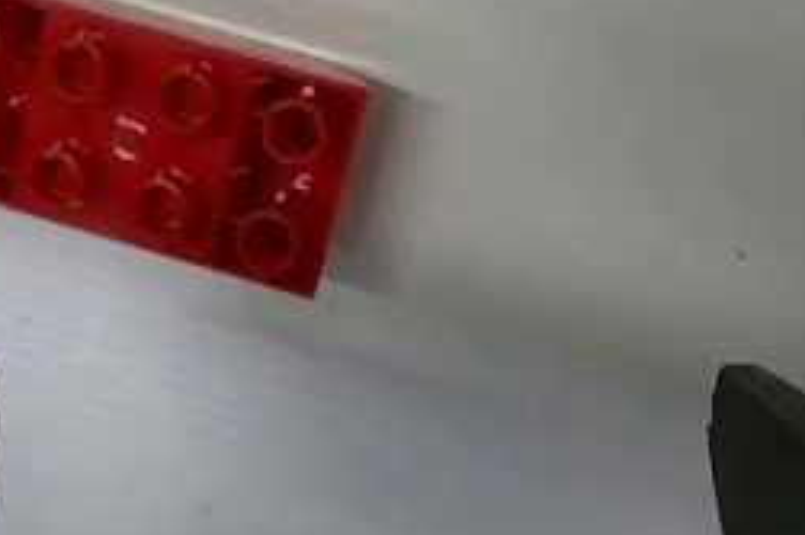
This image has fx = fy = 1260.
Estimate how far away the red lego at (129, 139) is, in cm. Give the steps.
Actual span ≈ 3.1 cm
Opposite edges: (103, 233), (161, 26)
Apparent span = √((161 - 103)² + (233 - 26)²) = 215 px
Depth = focal length × actual span / apparent span = 1260 × 3.1 / 215 = 18.2 cm
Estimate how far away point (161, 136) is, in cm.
18.0
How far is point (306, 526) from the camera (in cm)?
20.8
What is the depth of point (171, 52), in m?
0.176
